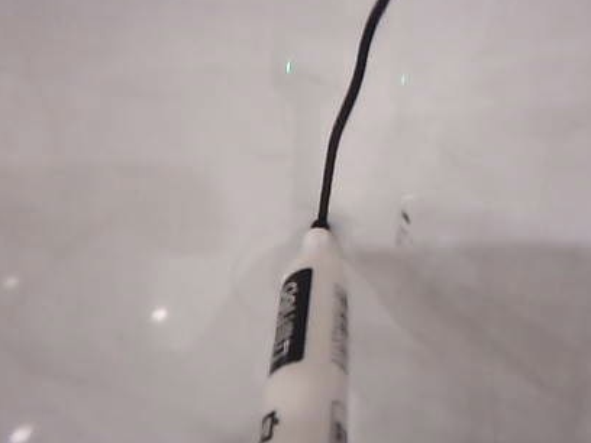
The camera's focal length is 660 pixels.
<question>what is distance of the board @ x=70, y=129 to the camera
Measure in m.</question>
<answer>0.184 m</answer>
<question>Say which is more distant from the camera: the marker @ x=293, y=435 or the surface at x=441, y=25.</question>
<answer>The surface at x=441, y=25</answer>
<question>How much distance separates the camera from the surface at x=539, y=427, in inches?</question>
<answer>6.3 in</answer>
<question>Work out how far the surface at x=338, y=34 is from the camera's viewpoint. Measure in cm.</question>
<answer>14.5 cm</answer>
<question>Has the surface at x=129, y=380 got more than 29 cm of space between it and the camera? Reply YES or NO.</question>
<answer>NO</answer>
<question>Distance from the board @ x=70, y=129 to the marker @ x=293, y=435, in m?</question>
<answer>0.117 m</answer>
